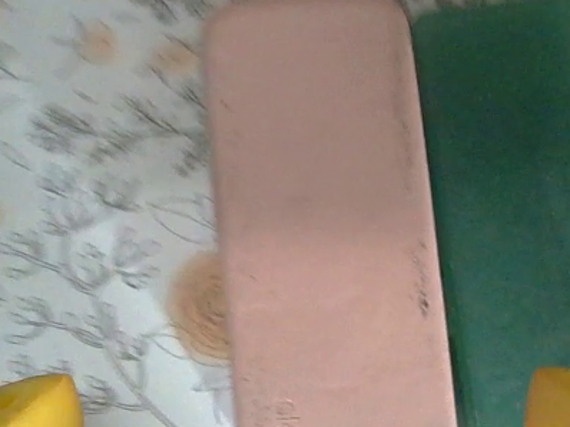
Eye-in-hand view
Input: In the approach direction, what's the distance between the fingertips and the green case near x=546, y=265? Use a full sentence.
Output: Measured along the approach axis, the fingertips are short of the green case near x=546, y=265 by 3 in.
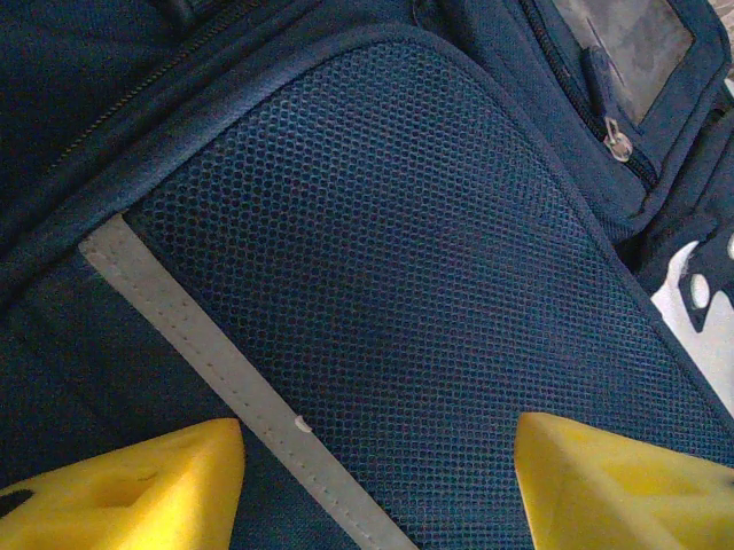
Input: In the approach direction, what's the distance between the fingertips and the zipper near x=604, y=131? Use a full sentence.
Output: Measured along the approach axis, the fingertips are short of the zipper near x=604, y=131 by 4 in.
